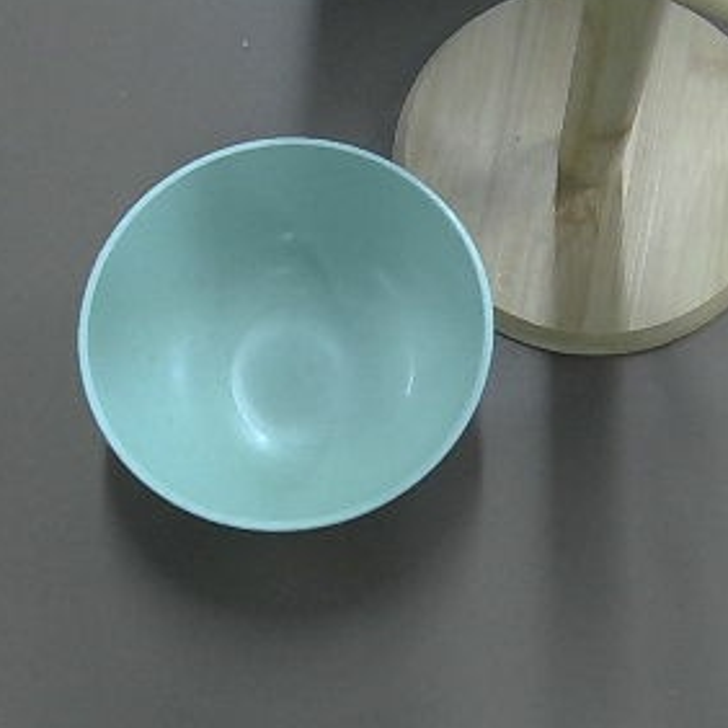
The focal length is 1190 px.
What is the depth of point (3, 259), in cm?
45.7
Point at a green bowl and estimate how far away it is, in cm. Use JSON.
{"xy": [290, 305], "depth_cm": 43.9}
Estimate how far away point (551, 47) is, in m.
0.468
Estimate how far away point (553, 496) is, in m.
0.432
